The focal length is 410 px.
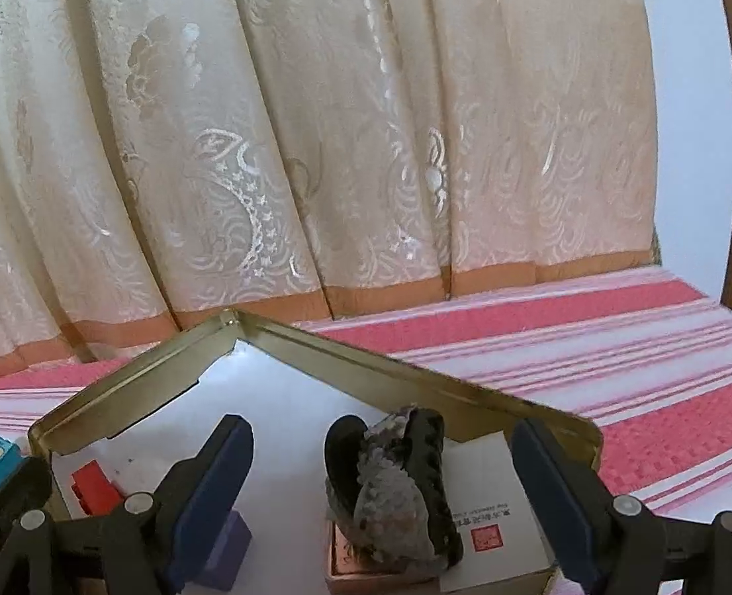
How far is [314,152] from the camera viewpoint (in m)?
0.33

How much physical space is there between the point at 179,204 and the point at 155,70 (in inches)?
4.89

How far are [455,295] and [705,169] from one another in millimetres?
436

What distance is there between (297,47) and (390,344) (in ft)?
0.87

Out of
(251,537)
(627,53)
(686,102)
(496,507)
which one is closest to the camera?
(496,507)

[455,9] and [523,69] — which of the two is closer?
[455,9]

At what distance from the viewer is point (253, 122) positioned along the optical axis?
29.8 cm

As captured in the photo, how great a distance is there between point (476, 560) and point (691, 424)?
0.18 meters

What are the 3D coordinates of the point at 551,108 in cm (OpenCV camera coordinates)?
(16.2, -16.9, 30.6)

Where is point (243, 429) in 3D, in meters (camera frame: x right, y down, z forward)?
(-0.033, 0.035, 0.103)

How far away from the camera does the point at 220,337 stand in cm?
32.1

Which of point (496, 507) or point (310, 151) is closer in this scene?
point (496, 507)

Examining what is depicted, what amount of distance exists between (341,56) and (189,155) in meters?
0.15

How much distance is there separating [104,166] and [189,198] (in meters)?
0.10

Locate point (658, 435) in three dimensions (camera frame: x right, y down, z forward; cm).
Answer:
(17.6, 8.2, 18.9)

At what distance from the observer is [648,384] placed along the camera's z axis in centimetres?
23.0

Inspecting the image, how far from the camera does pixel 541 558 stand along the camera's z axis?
11.4cm

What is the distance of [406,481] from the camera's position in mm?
132

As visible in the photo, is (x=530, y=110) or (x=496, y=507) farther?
(x=530, y=110)

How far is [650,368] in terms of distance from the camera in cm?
24.3

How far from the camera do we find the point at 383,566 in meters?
0.14

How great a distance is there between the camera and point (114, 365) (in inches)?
14.72

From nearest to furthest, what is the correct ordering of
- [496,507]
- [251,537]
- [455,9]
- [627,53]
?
1. [496,507]
2. [251,537]
3. [455,9]
4. [627,53]
